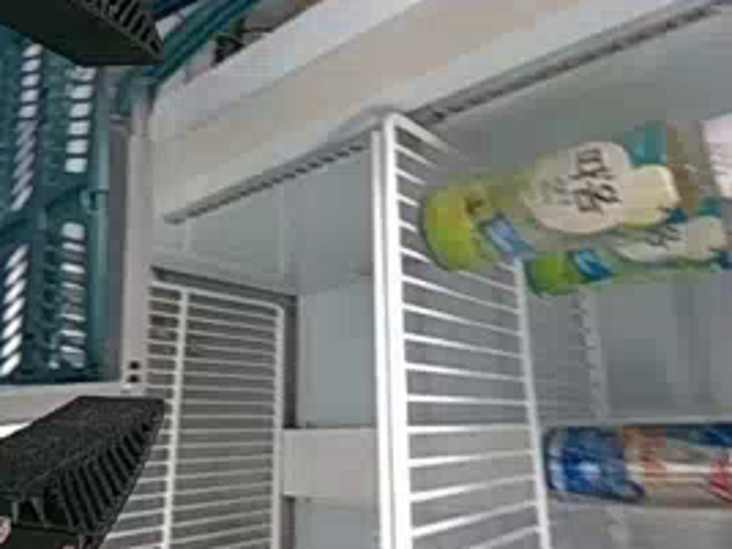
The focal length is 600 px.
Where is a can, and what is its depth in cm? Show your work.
Pixel: (629, 465)
Endpoints: (652, 424), (652, 503)
Size in pixels = 503 − 424 = 79 px
Physical size ≈ 4.9 cm
Depth = focal length × physical size / size in pixels = 600 × 4.9 / 79 = 37.2 cm
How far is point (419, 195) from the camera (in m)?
0.382
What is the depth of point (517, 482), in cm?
41.1
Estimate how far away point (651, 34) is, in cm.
31.7
